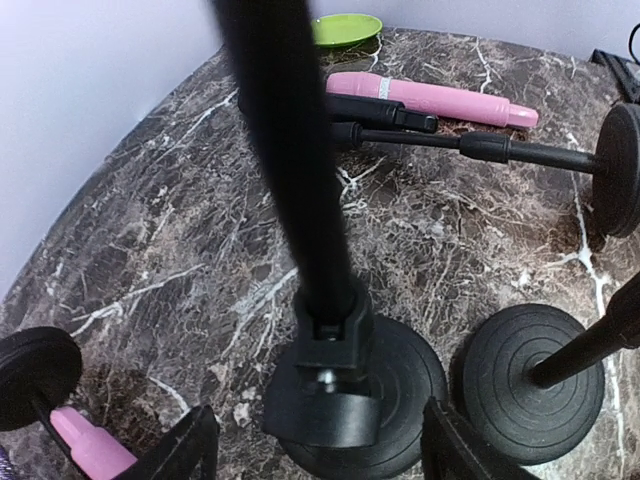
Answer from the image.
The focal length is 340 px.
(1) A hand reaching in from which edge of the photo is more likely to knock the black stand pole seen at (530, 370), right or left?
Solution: right
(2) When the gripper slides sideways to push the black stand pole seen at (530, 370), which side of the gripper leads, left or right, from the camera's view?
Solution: right
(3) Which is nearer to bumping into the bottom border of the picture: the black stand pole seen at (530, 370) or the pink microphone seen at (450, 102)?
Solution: the black stand pole
